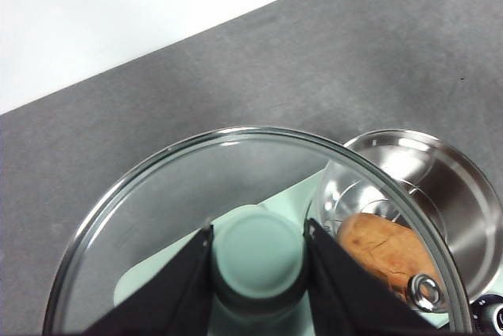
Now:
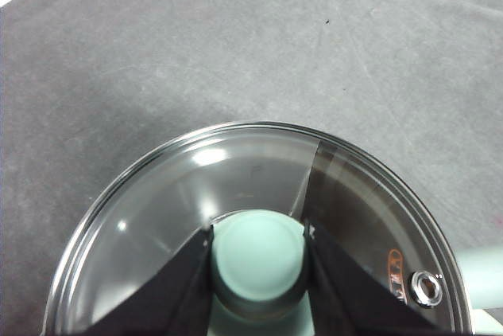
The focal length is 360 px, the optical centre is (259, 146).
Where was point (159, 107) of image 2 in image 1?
[331, 103]
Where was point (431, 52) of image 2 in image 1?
out of view
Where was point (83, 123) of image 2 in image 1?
[283, 100]
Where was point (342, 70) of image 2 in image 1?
[464, 115]
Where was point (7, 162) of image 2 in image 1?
[237, 110]
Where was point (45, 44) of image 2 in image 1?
[268, 46]
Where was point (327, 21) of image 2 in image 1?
[462, 78]
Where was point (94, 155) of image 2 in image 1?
[287, 121]
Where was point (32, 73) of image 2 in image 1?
[258, 62]
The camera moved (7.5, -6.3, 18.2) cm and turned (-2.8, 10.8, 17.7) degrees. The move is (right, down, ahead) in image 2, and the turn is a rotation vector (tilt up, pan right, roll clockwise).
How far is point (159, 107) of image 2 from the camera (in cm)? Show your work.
In image 1: (331, 103)
Lens distortion: small
With the camera's turn undone = (331, 103) rotated by (2.8, -10.8, -17.7) degrees = (245, 77)
Disparity in x = 245 - 159 = 86 px
Pixels from centre = 245 - 259 = -14 px
Depth = (focal length * move right - pixels from centre * move ahead) / disparity = (360 * 7.5 - (-14) * 18.2) / 86 = (2700 - (-254.8)) / 86 = 2954.8 / 86 = 34.4 cm
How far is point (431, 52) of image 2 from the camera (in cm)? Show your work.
In image 1: out of view, so can't triangulate
Estimated depth ≈ 39.4 cm
